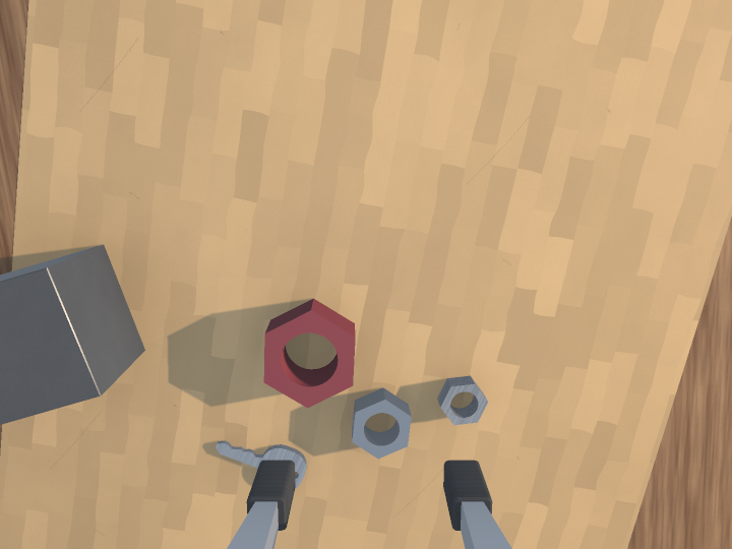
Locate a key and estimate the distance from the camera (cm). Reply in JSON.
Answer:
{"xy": [268, 453], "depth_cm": 28.0}

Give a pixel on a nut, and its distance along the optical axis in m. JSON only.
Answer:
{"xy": [304, 378], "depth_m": 0.264}

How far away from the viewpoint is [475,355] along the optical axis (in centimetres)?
27.7

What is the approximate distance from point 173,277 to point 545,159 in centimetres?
17.3

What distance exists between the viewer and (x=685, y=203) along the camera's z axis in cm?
26.5

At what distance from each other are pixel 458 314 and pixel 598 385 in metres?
0.078

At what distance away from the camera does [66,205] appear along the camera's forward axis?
0.255 metres

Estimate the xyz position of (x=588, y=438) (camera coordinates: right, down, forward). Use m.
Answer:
(0.109, 0.080, 0.288)

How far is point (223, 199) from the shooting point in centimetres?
25.7

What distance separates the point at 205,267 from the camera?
263mm

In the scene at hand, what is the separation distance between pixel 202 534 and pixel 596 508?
19.7 centimetres

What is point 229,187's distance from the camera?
25.6 cm

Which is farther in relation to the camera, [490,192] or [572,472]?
[572,472]

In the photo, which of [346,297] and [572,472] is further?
[572,472]

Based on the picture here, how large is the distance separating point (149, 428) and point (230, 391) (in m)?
0.043

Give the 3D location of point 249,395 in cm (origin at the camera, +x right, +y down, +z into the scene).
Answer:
(-5.5, 5.7, 27.7)

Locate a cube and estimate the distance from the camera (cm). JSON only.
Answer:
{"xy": [62, 333], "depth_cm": 21.5}

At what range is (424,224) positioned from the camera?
10.35 inches

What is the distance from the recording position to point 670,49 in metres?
0.251
